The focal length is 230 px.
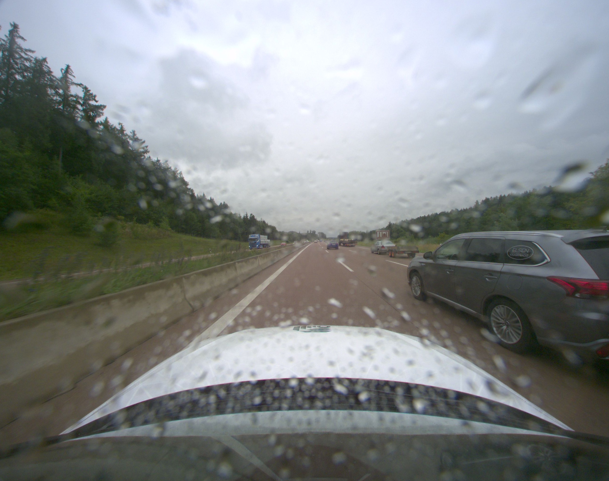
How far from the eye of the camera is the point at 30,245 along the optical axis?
950 inches

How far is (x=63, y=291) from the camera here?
3.05 metres

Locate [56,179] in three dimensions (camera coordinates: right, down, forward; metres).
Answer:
(-43.02, -10.11, 38.90)

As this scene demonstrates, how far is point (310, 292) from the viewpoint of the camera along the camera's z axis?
676cm

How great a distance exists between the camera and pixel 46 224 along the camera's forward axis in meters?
28.9

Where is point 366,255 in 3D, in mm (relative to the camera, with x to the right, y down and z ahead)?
(5735, 1572, 22616)

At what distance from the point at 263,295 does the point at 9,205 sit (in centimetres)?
3551

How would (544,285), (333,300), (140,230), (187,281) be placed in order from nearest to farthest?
(544,285)
(187,281)
(333,300)
(140,230)

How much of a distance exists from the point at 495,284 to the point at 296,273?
7993 mm

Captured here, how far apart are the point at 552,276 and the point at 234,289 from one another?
703 centimetres

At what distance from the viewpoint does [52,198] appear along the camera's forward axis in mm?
31398

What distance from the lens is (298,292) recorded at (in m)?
6.73

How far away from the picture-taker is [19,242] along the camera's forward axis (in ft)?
78.5

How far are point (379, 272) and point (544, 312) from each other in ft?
26.3

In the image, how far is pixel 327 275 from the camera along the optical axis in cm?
982

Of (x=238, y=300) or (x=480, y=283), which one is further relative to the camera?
(x=238, y=300)

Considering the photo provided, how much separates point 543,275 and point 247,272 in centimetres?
898

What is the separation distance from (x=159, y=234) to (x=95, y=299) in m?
53.0

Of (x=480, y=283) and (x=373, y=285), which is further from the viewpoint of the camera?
(x=373, y=285)

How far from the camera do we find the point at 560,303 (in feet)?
7.95

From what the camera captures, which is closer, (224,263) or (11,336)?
(11,336)

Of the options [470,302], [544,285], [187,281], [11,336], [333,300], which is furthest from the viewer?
[333,300]

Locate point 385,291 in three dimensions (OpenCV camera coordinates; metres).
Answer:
(2.27, 1.53, 6.74)
